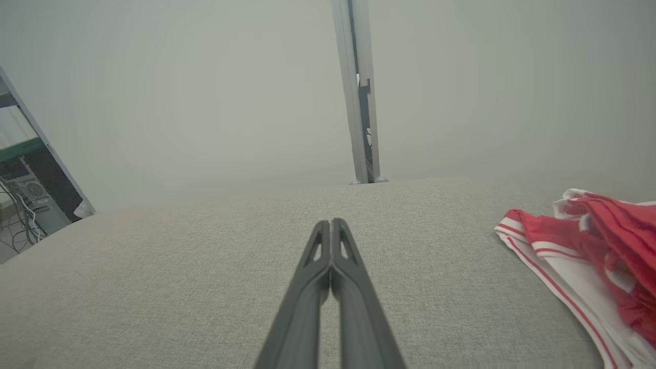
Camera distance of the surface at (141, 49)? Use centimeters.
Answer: Depth: 64.3 cm.
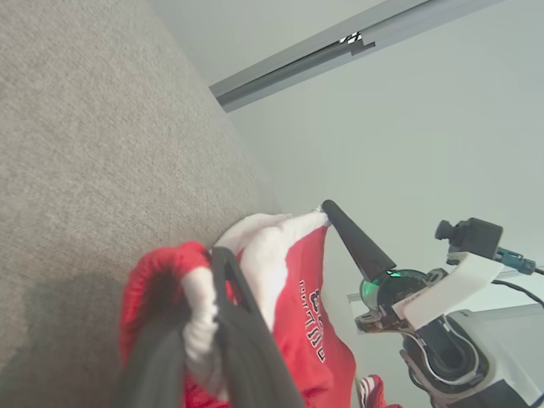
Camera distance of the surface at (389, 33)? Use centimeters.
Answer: Depth: 60.5 cm.
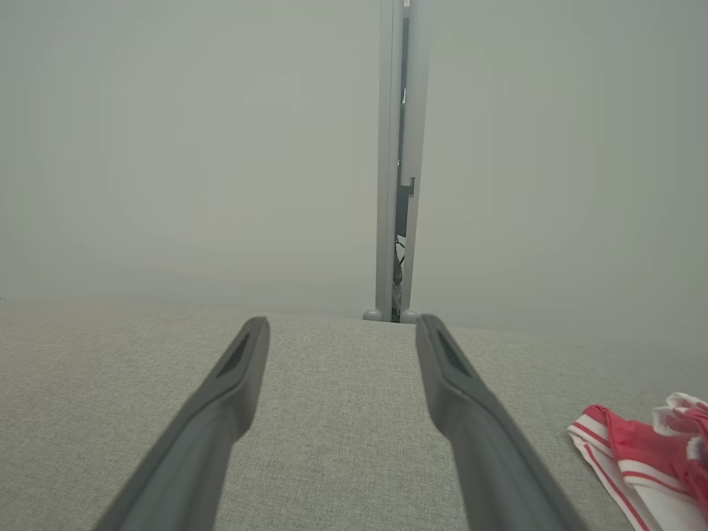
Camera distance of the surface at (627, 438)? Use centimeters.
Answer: Depth: 23.1 cm.
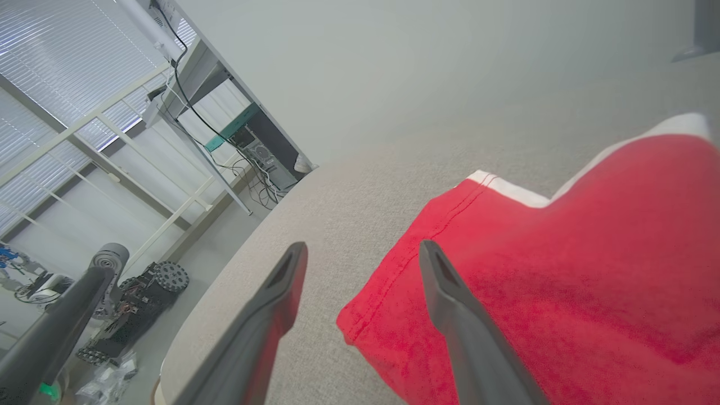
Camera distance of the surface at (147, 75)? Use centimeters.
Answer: Depth: 184.4 cm.
